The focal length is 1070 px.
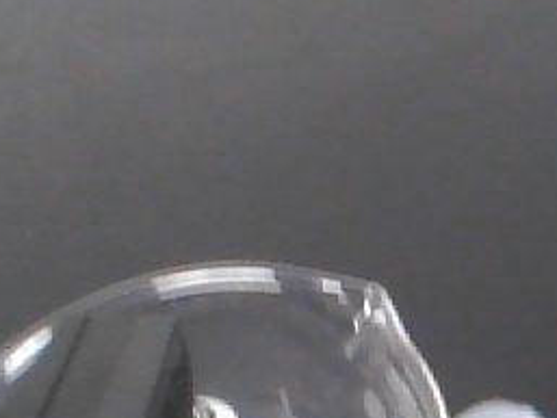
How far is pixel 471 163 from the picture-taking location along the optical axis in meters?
0.334

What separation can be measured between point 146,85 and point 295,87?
0.192 feet

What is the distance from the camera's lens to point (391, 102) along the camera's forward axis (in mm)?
365

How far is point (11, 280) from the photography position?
33.7 cm

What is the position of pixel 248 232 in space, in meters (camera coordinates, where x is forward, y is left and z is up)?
(0.332, 0.009, -0.007)

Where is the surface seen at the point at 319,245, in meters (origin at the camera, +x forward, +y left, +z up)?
(0.321, -0.012, -0.011)

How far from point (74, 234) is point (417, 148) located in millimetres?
112

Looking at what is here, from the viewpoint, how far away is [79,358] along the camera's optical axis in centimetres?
10.6

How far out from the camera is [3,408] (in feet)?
0.326

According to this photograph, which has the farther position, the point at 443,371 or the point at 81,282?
the point at 81,282

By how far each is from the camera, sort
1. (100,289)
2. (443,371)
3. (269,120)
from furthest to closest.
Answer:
1. (269,120)
2. (100,289)
3. (443,371)

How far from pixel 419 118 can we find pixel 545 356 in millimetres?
109

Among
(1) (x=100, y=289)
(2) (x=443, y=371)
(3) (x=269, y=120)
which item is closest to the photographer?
(2) (x=443, y=371)

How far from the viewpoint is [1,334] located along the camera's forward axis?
321 mm

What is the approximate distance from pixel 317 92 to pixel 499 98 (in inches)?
2.56

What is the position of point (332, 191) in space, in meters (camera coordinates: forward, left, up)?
(0.337, -0.017, 0.005)

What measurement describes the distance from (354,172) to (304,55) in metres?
0.072

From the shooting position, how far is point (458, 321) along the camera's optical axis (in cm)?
28.8

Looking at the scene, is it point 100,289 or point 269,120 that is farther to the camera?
point 269,120

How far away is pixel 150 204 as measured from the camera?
350 mm

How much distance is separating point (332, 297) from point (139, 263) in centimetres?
15.9

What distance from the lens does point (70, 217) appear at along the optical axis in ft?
1.161

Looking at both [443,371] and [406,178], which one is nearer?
[443,371]
